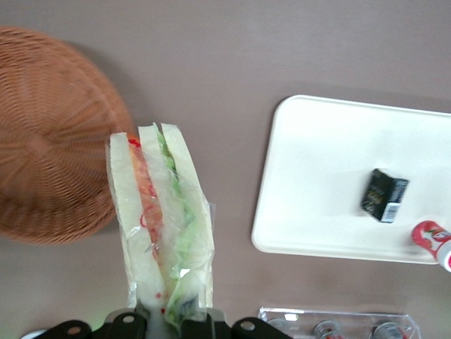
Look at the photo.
> gripper aperture needed for the black box? No need to be exact.
0.05 metres.
> How far is the tray from where the picture was taken? No need to be exact.
0.50 metres.
> Work out how far the black box is from the camera's viewpoint. No need to be exact.
0.46 metres.
> Estimate the distance from the camera to the red-capped cup. No need to be exact.
0.49 metres.
> Compare the sandwich with the basket: which one is closer to the camera?
The sandwich.
